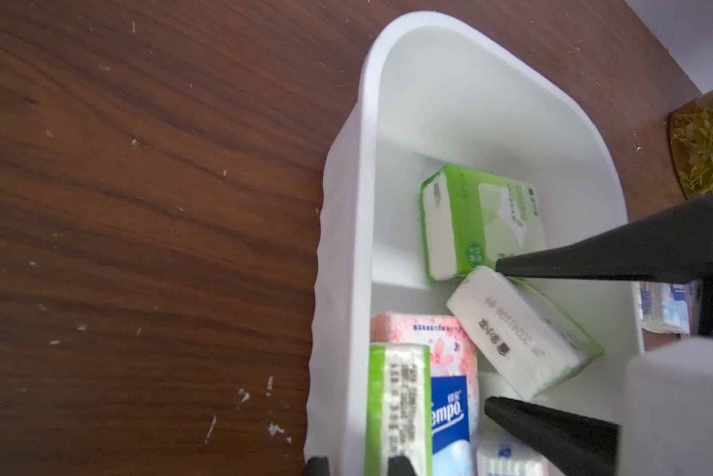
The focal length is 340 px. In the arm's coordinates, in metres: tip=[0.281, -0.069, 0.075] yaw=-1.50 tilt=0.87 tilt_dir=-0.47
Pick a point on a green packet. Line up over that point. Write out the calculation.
Green packet: at (480, 210)
Spot straight below the gripper: (368, 463)
Offset right in the image ≈ 0.077 m
Offset up in the image ≈ 0.094 m
Image right, in the arm's axes = (cos(yaw), sin(yaw)) = (cos(-1.50), sin(-1.50)) = (0.071, -0.997)
Image up, in the arm's axes = (-sin(yaw), cos(yaw)) = (0.997, 0.071)
Move = offset right × image right + offset up × image up = 0.077 × (0.071, -0.997) + 0.094 × (0.997, 0.071) = (0.099, -0.070) m
Goal = tip + move = (0.281, -0.069) + (0.099, -0.070) = (0.380, -0.139) m
Distance to move = √(0.099² + (-0.070)²) = 0.121 m
Lined up before the move (within 0.02 m)? 0.121 ≥ 0.02, so no
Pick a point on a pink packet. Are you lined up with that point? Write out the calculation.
Pink packet: at (436, 331)
Spot straight below the gripper: (368, 463)
Offset right in the image ≈ 0.046 m
Offset up in the image ≈ 0.037 m
Image right, in the arm's axes = (cos(yaw), sin(yaw)) = (cos(-1.50), sin(-1.50)) = (0.071, -0.997)
Image up, in the arm's axes = (-sin(yaw), cos(yaw)) = (0.997, 0.071)
Move = offset right × image right + offset up × image up = 0.046 × (0.071, -0.997) + 0.037 × (0.997, 0.071) = (0.040, -0.043) m
Goal = tip + move = (0.281, -0.069) + (0.040, -0.043) = (0.321, -0.112) m
Distance to move = √(0.040² + (-0.043)²) = 0.059 m
Lined up (within 0.02 m)? 0.059 ≥ 0.02, so no
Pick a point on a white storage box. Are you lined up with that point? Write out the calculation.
White storage box: at (453, 102)
Spot straight below the gripper: (368, 463)
Offset right in the image ≈ 0.058 m
Offset up in the image ≈ 0.143 m
Image right, in the arm's axes = (cos(yaw), sin(yaw)) = (cos(-1.50), sin(-1.50)) = (0.071, -0.997)
Image up, in the arm's axes = (-sin(yaw), cos(yaw)) = (0.997, 0.071)
Move = offset right × image right + offset up × image up = 0.058 × (0.071, -0.997) + 0.143 × (0.997, 0.071) = (0.147, -0.048) m
Goal = tip + move = (0.281, -0.069) + (0.147, -0.048) = (0.428, -0.117) m
Distance to move = √(0.147² + (-0.048)²) = 0.155 m
Lined up (within 0.02 m)? 0.155 ≥ 0.02, so no
